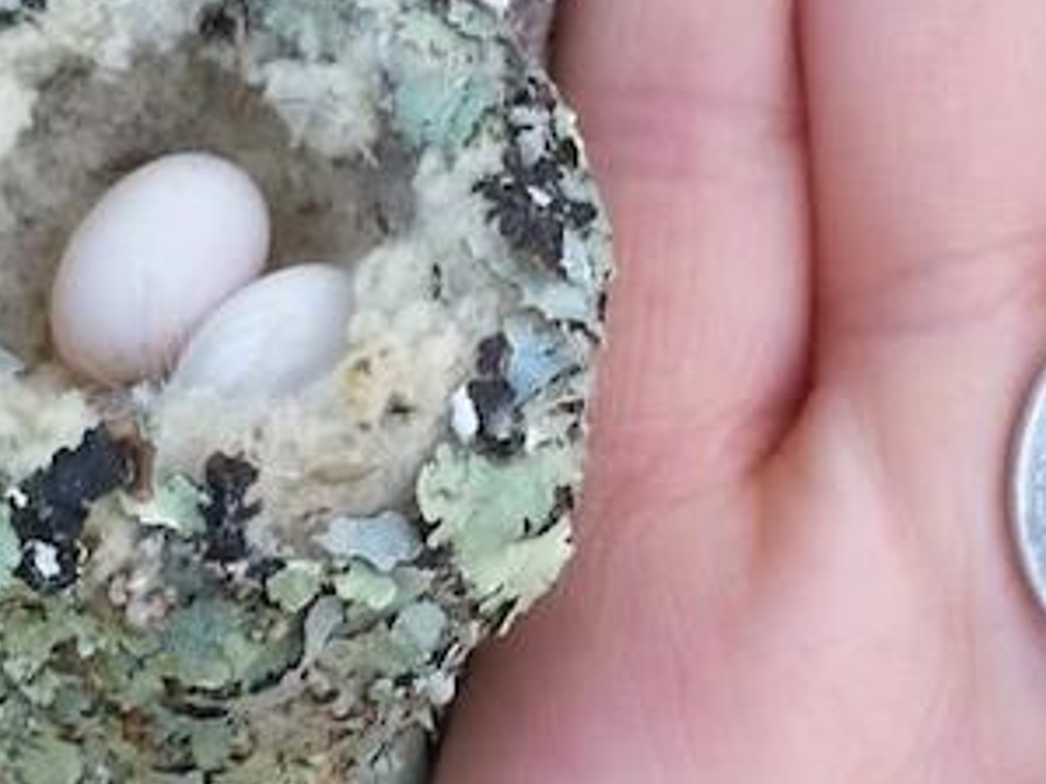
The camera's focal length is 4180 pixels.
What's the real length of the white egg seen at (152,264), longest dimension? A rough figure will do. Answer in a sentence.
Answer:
I make the white egg seen at (152,264) about 0.01 m.
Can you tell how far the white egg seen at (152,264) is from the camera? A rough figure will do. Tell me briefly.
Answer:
0.18 m, roughly.
